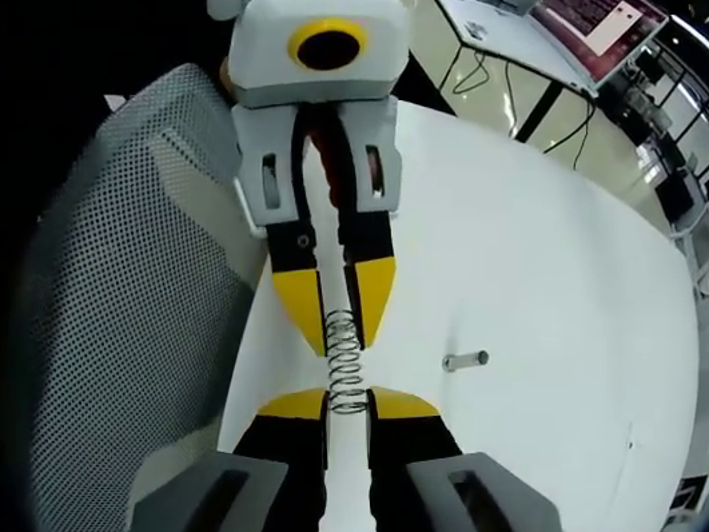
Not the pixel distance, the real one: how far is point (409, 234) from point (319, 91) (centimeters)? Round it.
Approximately 20 cm.
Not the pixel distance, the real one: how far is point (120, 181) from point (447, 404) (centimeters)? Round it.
Approximately 31 cm.
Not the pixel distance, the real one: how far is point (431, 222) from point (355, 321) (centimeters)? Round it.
Approximately 19 cm.
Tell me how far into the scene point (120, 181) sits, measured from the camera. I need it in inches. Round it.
Close to 5 in.
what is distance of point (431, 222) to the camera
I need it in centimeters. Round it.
That's 30 cm.
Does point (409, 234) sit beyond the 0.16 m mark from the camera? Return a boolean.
True
